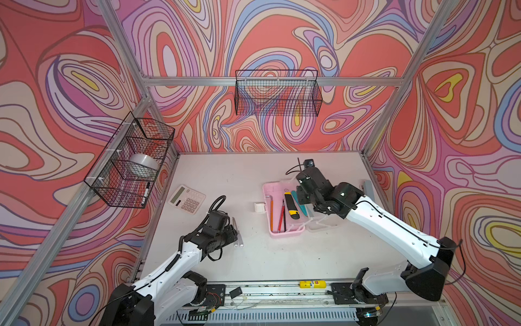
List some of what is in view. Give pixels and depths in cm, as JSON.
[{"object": "silver tape roll", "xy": [142, 161], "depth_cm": 75.0}, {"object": "pink calculator", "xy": [185, 198], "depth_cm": 99.9}]
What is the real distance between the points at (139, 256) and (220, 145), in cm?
70.5
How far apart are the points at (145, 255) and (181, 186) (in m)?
0.340
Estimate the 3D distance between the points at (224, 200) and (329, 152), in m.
0.807
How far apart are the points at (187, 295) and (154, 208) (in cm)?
58.4
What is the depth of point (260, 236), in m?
0.897
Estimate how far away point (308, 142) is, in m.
1.234
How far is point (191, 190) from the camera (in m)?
1.029
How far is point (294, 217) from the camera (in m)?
0.864
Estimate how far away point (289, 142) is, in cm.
123.8
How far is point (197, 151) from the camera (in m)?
1.278
